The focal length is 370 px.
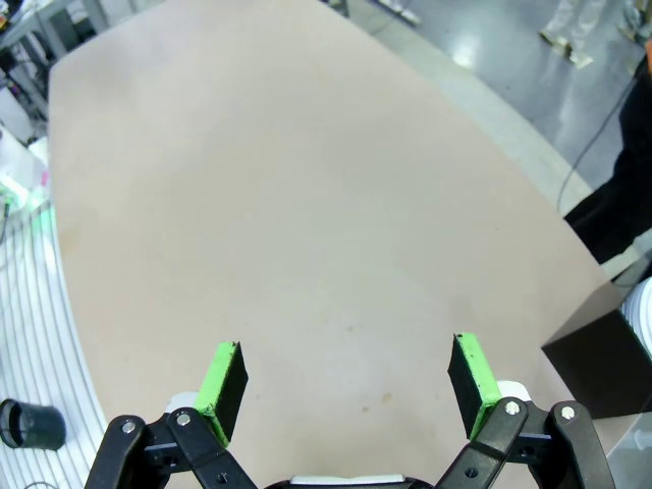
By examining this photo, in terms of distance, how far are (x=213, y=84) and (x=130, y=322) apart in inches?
15.55

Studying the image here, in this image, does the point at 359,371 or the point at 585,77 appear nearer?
the point at 359,371

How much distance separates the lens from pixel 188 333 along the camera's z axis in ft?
1.243

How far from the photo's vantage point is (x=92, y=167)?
19.45 inches

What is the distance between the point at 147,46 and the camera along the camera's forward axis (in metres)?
0.629

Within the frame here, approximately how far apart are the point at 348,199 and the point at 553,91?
211.3 centimetres

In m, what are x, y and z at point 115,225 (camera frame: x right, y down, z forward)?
(-0.284, -0.036, 0.444)

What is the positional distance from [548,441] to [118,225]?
506 mm

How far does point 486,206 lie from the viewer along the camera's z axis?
424mm

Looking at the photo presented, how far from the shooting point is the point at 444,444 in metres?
0.317

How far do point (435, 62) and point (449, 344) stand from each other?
78.88 inches

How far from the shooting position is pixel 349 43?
22.54 inches

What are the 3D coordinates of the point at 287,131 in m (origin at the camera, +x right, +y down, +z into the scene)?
(-0.053, -0.165, 0.489)

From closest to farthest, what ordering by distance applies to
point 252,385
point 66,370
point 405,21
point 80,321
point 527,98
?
point 252,385 → point 80,321 → point 66,370 → point 527,98 → point 405,21

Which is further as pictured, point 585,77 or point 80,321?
point 585,77

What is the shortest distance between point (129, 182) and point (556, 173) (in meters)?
1.760

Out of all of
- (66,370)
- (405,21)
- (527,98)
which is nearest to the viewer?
(66,370)

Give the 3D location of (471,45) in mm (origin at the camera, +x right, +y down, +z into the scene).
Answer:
(918, -1312, 1976)

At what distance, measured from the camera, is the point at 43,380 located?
0.499m

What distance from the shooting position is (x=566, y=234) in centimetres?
40.1

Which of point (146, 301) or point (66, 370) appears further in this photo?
point (66, 370)

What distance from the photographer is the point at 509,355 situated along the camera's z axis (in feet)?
1.144

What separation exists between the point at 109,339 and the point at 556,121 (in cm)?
216.1
